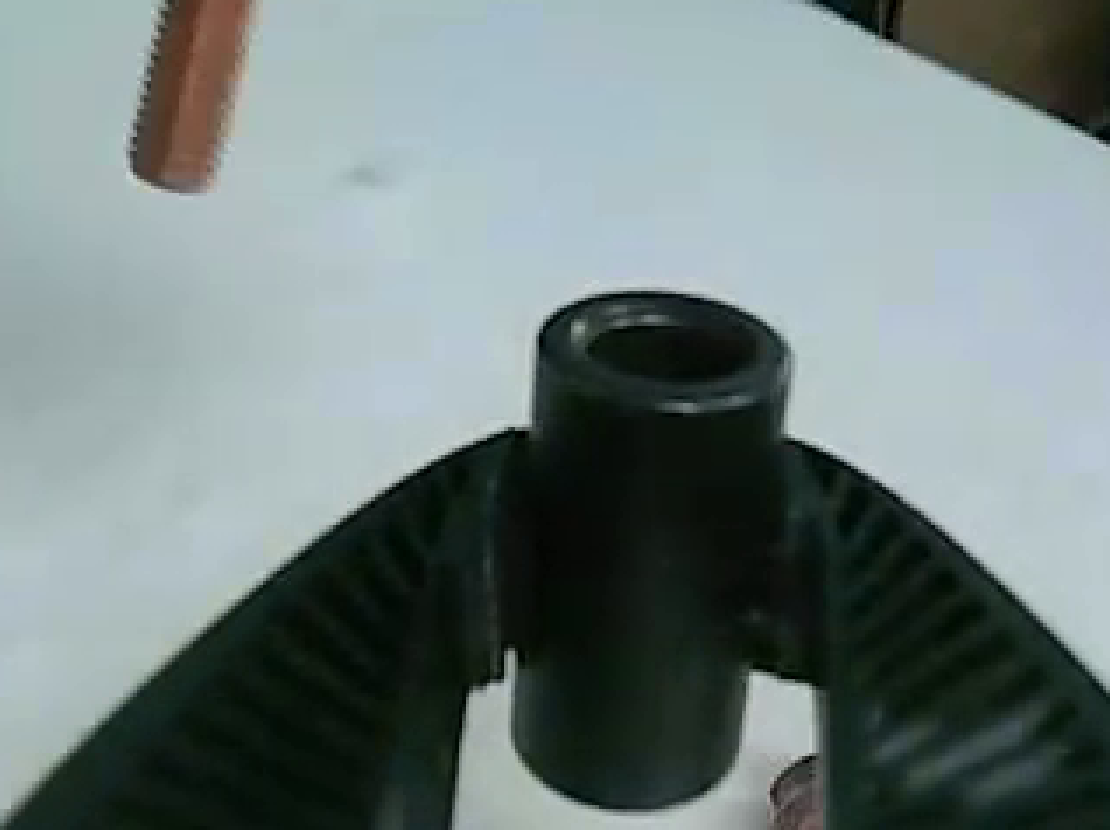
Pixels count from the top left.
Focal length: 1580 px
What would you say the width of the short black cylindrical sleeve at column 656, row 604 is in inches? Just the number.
0.8
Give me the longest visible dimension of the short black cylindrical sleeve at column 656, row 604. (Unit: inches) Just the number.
1.7
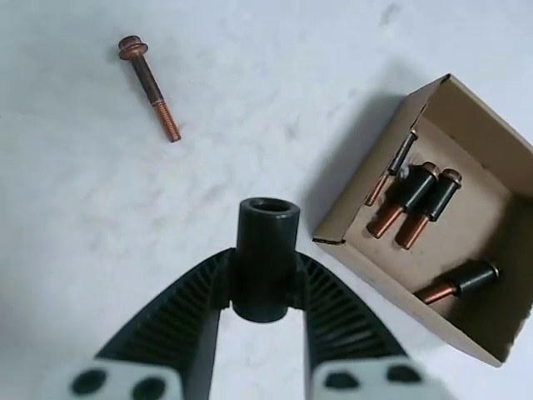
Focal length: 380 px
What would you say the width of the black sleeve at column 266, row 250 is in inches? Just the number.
0.9
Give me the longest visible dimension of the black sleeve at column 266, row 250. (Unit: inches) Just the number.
1.6
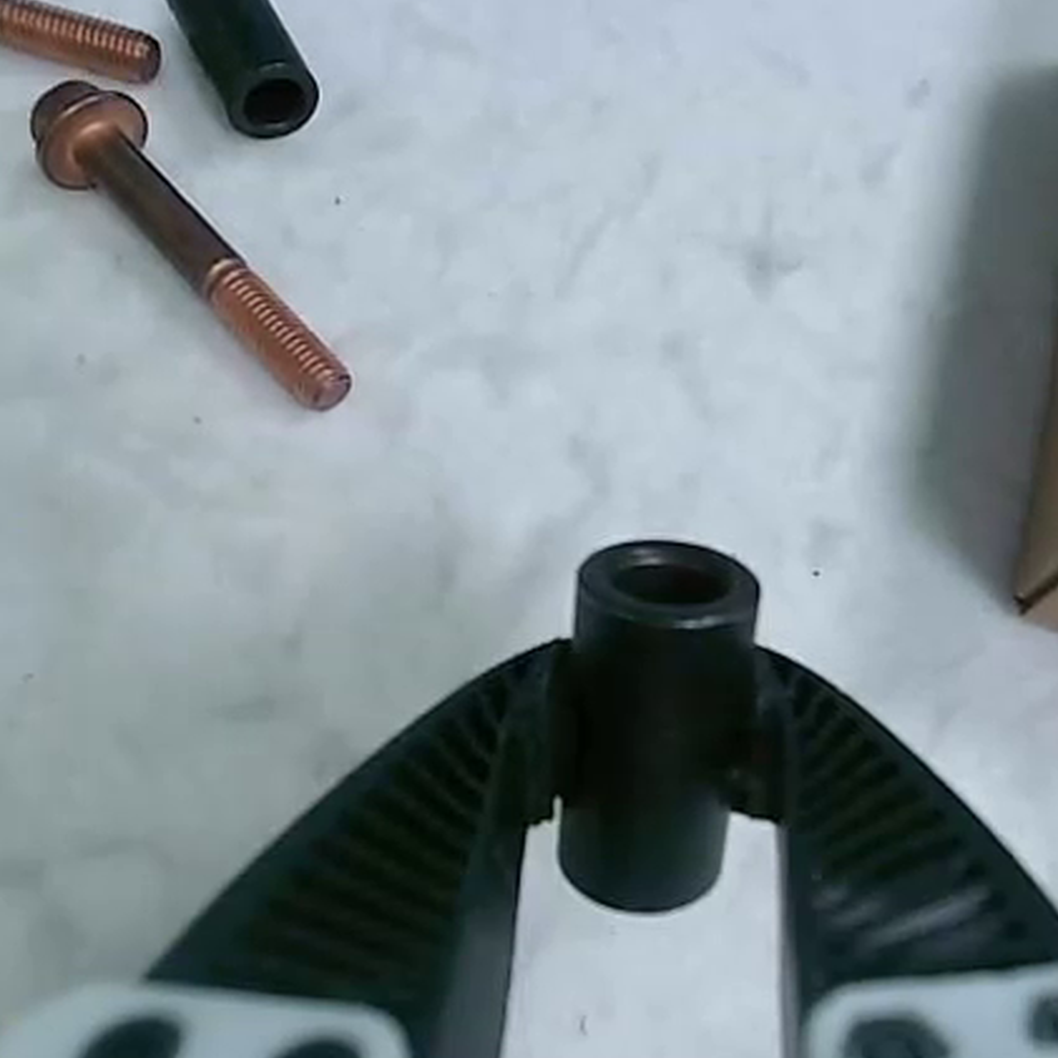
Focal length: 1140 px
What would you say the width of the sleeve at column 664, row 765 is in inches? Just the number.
1.0
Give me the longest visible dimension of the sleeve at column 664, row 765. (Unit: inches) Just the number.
1.6
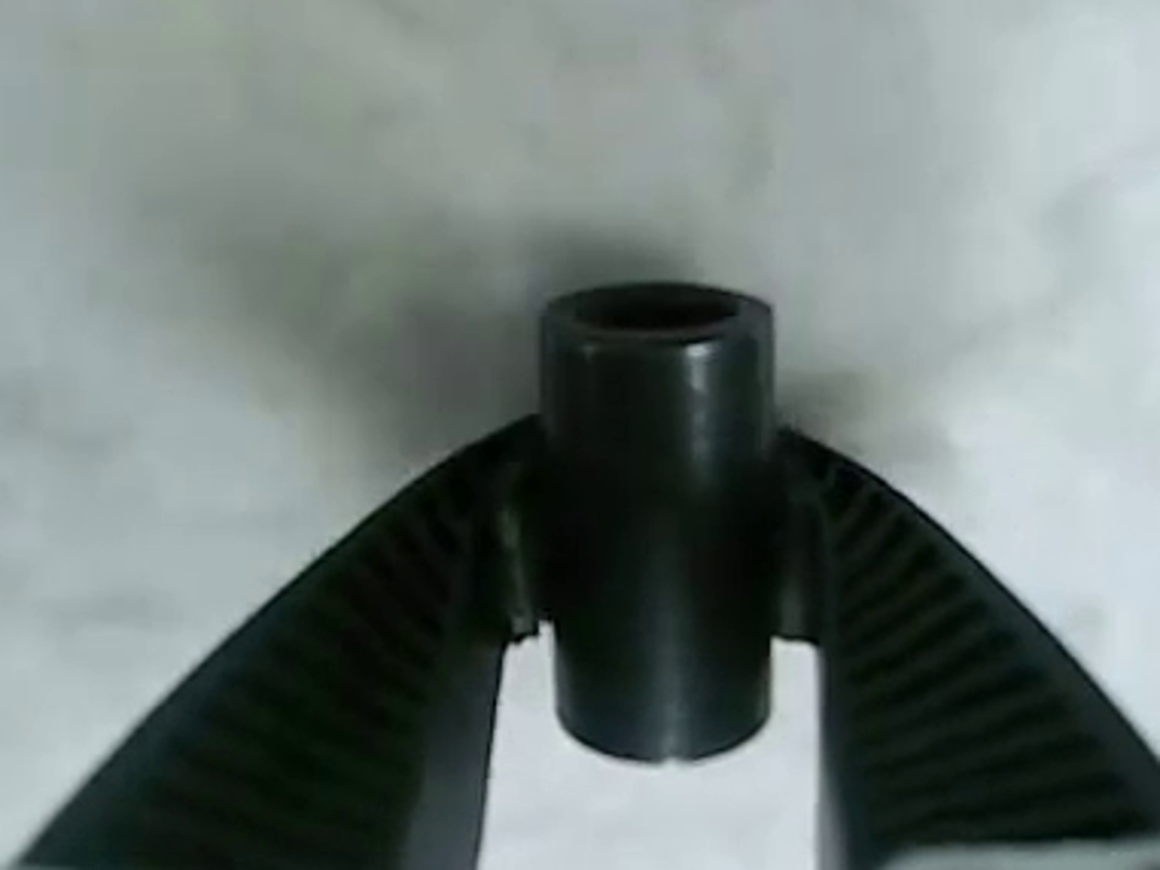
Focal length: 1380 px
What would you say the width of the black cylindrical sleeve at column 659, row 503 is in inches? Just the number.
0.7
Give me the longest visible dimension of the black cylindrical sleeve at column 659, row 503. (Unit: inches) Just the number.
1.5
